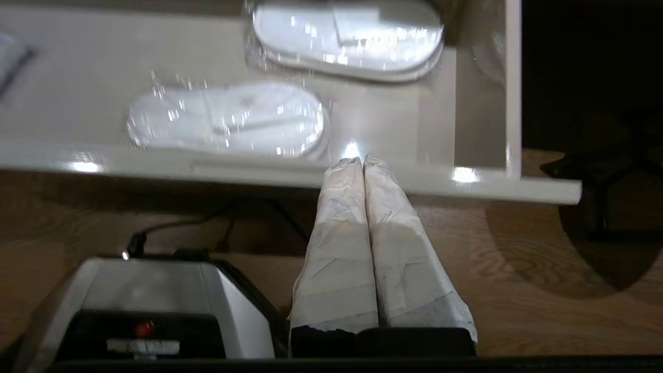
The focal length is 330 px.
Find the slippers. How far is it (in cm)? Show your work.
Position in the image: (228, 122)
Edge pixels: (129, 110), (327, 123)
Size in the image = √((327 − 129)² + (123 − 110)²) = 198 px
Real size ≈ 27.4 cm
Depth = focal length × real size / size in the image = 330 × 27.4 / 198 = 45.7 cm
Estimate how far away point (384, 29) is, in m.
0.44
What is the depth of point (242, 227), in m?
0.86
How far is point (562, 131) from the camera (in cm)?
86.5
